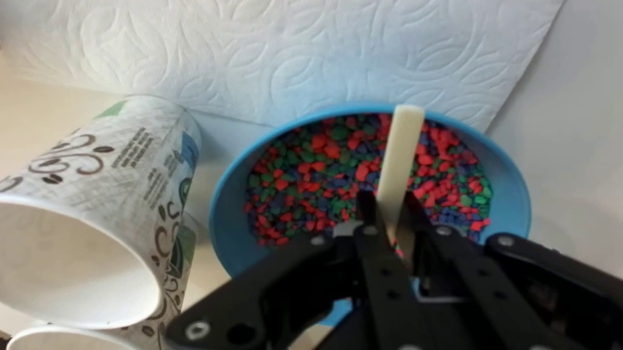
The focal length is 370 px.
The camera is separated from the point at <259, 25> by twenty centimetres.
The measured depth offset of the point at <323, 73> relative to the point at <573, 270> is eleven centimetres.
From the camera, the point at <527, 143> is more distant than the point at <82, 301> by six centimetres.
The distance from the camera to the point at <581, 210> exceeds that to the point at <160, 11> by eight centimetres.
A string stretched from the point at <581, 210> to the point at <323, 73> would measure twenty-two centimetres.
